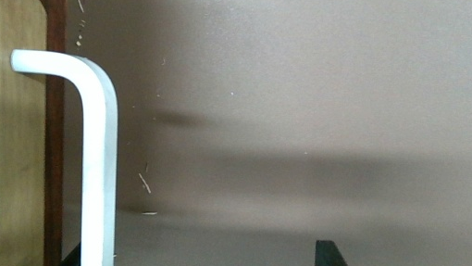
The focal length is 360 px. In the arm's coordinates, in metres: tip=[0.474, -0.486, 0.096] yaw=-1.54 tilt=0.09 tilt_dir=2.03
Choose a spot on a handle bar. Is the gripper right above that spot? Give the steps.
Handle bar: pixel (97, 183)
Going straight down, the gripper lands at: (231, 176)
Gap right in the image ≈ -0.031 m
Gap up in the image ≈ 0.046 m
Image right, in the arm's axes = (cos(yaw), sin(yaw)) = (cos(-1.54), sin(-1.54)) = (0.031, -1.000)
Image up, in the arm's axes = (-sin(yaw), cos(yaw)) = (1.000, 0.031)
Move = gap right × image right + gap up × image up = -0.031 × (0.031, -1.000) + 0.046 × (1.000, 0.031) = (0.045, 0.032) m
New position = tip + move = (0.474, -0.486) + (0.045, 0.032) = (0.519, -0.454) m
Distance to move = √(0.045² + 0.032²) = 0.055 m
Lined up (within 0.02 m)? 0.055 ≥ 0.02, so no
